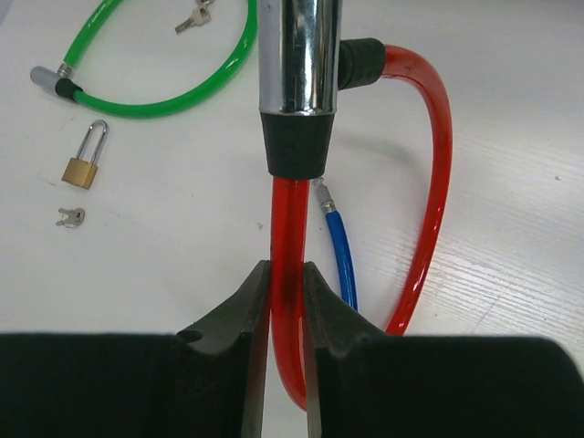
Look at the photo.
the spot at x=254, y=229 z distance from camera ... 30.8 centimetres
the spot at x=20, y=286 to the spot at x=381, y=318 depth separation ... 9.2 centimetres
the spot at x=243, y=286 depth ... 11.2 centimetres
point-to-point distance the spot at x=484, y=249–the spot at x=459, y=290 ... 3.6 centimetres
measured distance the spot at x=254, y=229 to the spot at x=381, y=318 ... 12.8 centimetres
lens-to-spot at x=339, y=265 distance ... 27.5 centimetres
the spot at x=459, y=290 camera depth ... 26.0 centimetres
depth reading for the spot at x=484, y=249 ... 26.0 centimetres
